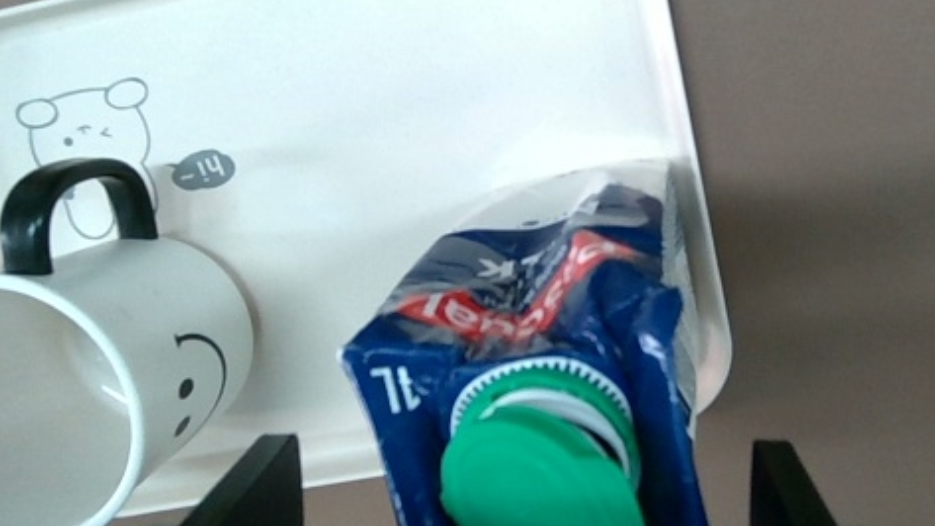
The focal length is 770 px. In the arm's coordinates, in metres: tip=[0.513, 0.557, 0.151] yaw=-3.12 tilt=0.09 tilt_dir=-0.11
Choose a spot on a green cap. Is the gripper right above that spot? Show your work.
Green cap: pixel (542, 485)
Where the gripper would land: (533, 459)
Error right in the picture ≈ 0.008 m
Error up in the picture ≈ 0.020 m (measured in the arm's xy plane; from this camera angle, the point appears below the landing spot)
Picture right, in the arm's axes = (cos(yaw), sin(yaw)) = (cos(-3.12), sin(-3.12)) = (-1.000, -0.022)
Picture up, in the arm's axes = (-sin(yaw), cos(yaw)) = (0.022, -1.000)
Move = error right × picture right + error up × picture up = 0.008 × (-1.000, -0.022) + 0.020 × (0.022, -1.000) = (-0.008, -0.020) m
New position = tip + move = (0.513, 0.557) + (-0.008, -0.020) = (0.505, 0.537) m
Length of the move = √((-0.008)² + (-0.020)²) = 0.022 m
Lined up (within 0.02 m)? 0.022 ≥ 0.02, so no
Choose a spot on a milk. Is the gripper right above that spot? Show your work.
Milk: pixel (542, 438)
Where the gripper would land: (533, 459)
Error right in the picture ≈ 0.009 m
Error up in the picture ≈ 0.028 m
Picture right, in the arm's axes = (cos(yaw), sin(yaw)) = (cos(-3.12), sin(-3.12)) = (-1.000, -0.022)
Picture up, in the arm's axes = (-sin(yaw), cos(yaw)) = (0.022, -1.000)
Move = error right × picture right + error up × picture up = 0.009 × (-1.000, -0.022) + 0.028 × (0.022, -1.000) = (-0.008, -0.028) m
New position = tip + move = (0.513, 0.557) + (-0.008, -0.028) = (0.505, 0.529) m
Length of the move = √((-0.008)² + (-0.028)²) = 0.029 m
Lined up (within 0.02 m)? 0.029 ≥ 0.02, so no
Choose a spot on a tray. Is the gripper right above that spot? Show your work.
Tray: pixel (384, 40)
Where the gripper would land: (533, 459)
Error right in the picture ≈ -0.081 m
Error up in the picture ≈ 0.102 m
Picture right, in the arm's axes = (cos(yaw), sin(yaw)) = (cos(-3.12), sin(-3.12)) = (-1.000, -0.022)
Picture up, in the arm's axes = (-sin(yaw), cos(yaw)) = (0.022, -1.000)
Move = error right × picture right + error up × picture up = -0.081 × (-1.000, -0.022) + 0.102 × (0.022, -1.000) = (0.083, -0.100) m
New position = tip + move = (0.513, 0.557) + (0.083, -0.100) = (0.596, 0.457) m
Length of the move = √(0.083² + (-0.100)²) = 0.130 m
Lined up (within 0.02 m)? 0.130 ≥ 0.02, so no
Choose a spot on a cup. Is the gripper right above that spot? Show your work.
Cup: pixel (85, 378)
Where the gripper would land: (533, 459)
Error right in the picture ≈ -0.214 m
Error up in the picture ≈ -0.039 m (measured in the arm's xy plane; from this camera angle, the point appears above the landing spot)
Picture right, in the arm's axes = (cos(yaw), sin(yaw)) = (cos(-3.12), sin(-3.12)) = (-1.000, -0.022)
Picture up, in the arm's axes = (-sin(yaw), cos(yaw)) = (0.022, -1.000)
Move = error right × picture right + error up × picture up = -0.214 × (-1.000, -0.022) + (-0.039) × (0.022, -1.000) = (0.213, 0.044) m
New position = tip + move = (0.513, 0.557) + (0.213, 0.044) = (0.726, 0.601) m
Length of the move = √(0.213² + 0.044²) = 0.217 m
Lined up (within 0.02 m)? 0.217 ≥ 0.02, so no
